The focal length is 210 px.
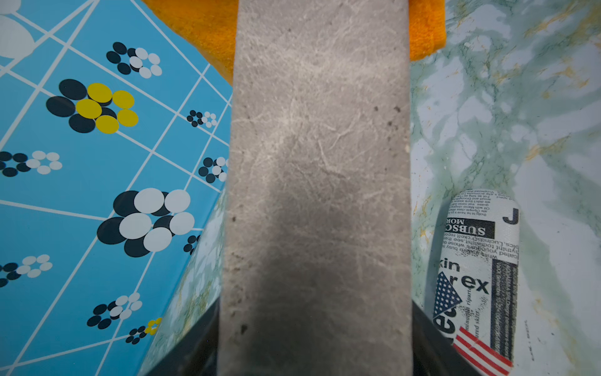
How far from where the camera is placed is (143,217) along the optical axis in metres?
0.489

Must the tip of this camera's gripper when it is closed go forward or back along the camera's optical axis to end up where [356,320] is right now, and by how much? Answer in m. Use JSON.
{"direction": "back", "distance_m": 0.026}

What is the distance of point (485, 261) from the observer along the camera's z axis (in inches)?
7.71

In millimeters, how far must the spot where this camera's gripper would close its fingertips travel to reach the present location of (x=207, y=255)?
494

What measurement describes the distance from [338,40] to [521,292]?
10.82 inches

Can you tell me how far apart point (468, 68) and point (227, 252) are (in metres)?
0.398

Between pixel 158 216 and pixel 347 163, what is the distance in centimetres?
59.2

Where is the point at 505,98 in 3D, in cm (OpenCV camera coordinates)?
(25.0, -9.4, 27.0)

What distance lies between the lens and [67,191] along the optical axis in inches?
15.50

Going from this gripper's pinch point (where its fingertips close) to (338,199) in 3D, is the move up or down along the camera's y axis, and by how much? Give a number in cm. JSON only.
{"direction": "up", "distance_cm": 4.4}

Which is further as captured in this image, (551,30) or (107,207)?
(107,207)

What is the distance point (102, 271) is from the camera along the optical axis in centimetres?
44.8

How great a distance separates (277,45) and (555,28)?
15.65 inches

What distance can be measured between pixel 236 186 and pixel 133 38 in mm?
565

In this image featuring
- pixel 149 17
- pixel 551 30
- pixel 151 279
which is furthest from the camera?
pixel 151 279

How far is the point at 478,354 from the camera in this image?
18.0 cm

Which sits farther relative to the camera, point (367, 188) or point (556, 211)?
point (556, 211)

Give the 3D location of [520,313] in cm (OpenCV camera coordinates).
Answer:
(19.6, 12.0, 19.7)

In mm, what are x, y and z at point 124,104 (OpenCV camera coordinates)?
(-388, -140, 437)

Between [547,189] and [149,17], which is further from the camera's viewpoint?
[149,17]

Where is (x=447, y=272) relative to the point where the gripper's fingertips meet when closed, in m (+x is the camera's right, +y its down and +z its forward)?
(0.139, 0.041, 0.119)

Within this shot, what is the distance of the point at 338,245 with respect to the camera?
6.9cm

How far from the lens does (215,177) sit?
0.602 meters

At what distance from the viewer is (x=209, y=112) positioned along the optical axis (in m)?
0.565

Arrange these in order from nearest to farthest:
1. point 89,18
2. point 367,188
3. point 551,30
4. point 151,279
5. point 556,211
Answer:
point 367,188 < point 556,211 < point 551,30 < point 89,18 < point 151,279

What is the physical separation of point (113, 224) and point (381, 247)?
591mm

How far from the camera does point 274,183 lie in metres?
0.071
